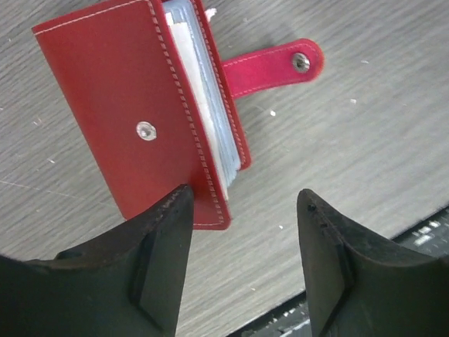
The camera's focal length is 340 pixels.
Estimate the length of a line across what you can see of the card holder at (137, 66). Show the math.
Real span ≈ 11.2 cm
Opposite edges: (41, 24), (247, 146)
Span in pixels = √((247 − 41)² + (146 − 24)²) = 239 px
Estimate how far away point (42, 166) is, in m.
0.185
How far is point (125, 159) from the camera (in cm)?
15.2
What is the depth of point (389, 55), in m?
0.193
